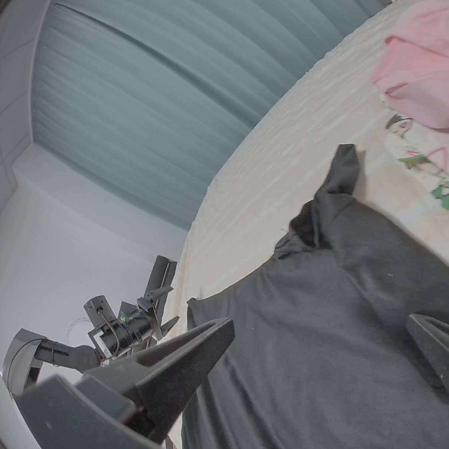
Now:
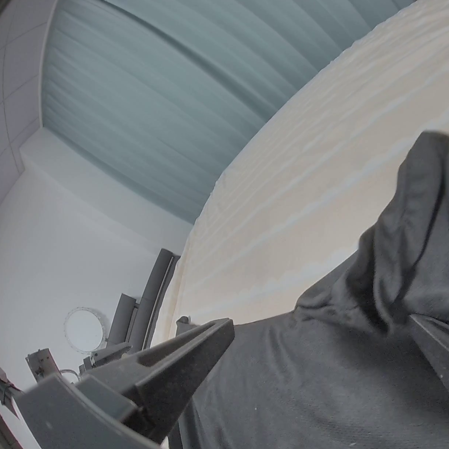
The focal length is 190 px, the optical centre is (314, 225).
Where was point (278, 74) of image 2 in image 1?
[260, 84]
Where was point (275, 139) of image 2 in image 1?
[260, 146]
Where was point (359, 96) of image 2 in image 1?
[320, 112]
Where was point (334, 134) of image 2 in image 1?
[302, 144]
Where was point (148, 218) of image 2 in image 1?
[143, 226]
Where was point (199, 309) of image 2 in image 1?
[206, 288]
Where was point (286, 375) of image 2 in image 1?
[269, 293]
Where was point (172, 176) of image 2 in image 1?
[165, 185]
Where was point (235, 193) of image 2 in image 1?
[229, 194]
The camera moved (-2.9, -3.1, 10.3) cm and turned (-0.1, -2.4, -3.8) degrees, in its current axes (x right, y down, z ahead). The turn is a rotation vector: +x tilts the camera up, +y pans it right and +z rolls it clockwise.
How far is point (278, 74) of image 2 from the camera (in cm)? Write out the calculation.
Match in image 1: (260, 84)
Lens distortion: too large to triangulate
Depth ≈ 99.2 cm
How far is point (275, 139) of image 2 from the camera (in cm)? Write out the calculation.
Match in image 1: (260, 146)
Lens distortion: too large to triangulate
Depth ≈ 53.3 cm
